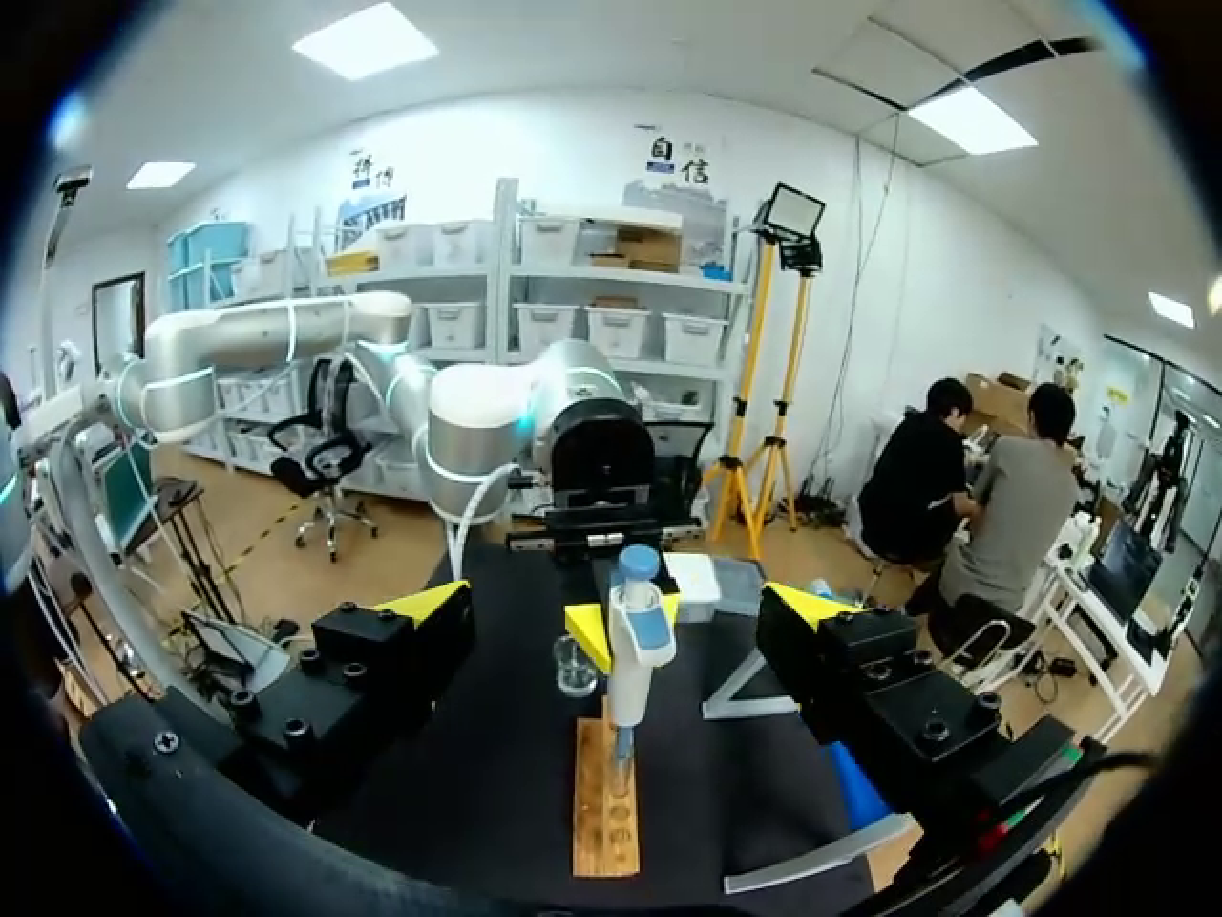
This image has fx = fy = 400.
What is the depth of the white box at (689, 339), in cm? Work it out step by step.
True span: about 25.9 cm
Edge pixels: (664, 337), (720, 343)
Span in the image = sqrt((720 - 664)^2 + (343 - 337)^2) = 56 px
Depth = focal length * true span / span in the image = 400 * 25.9 / 56 = 185.0 cm
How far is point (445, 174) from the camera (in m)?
1.911
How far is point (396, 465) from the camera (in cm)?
199.1
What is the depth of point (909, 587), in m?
1.801
